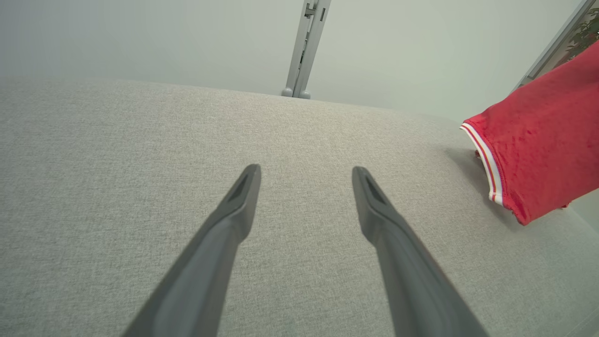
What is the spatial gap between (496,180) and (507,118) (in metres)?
0.115

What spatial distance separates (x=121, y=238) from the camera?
0.176 m

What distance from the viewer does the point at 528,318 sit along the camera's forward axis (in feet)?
0.758

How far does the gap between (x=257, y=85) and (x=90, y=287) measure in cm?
71.1

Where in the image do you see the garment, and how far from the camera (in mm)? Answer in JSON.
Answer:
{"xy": [538, 159], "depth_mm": 324}

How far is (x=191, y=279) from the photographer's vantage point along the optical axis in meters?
0.059

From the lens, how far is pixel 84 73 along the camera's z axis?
2.011 ft

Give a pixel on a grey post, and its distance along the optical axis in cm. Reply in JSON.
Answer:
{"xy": [304, 47], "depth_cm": 73.2}

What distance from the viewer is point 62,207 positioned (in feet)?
0.590

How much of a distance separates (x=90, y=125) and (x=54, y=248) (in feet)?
0.518

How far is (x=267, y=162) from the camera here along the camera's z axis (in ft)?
0.915

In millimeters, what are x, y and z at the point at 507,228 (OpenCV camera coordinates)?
(295, 98, 312)

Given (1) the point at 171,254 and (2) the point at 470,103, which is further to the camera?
(2) the point at 470,103

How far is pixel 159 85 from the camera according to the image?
14.88 inches

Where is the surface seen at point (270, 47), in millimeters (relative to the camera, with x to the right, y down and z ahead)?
(-91, -348, 705)

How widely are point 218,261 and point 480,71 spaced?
1.229 m

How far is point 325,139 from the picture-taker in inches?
13.79

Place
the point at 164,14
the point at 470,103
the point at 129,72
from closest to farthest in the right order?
the point at 164,14, the point at 129,72, the point at 470,103

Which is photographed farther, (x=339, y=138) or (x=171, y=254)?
(x=339, y=138)
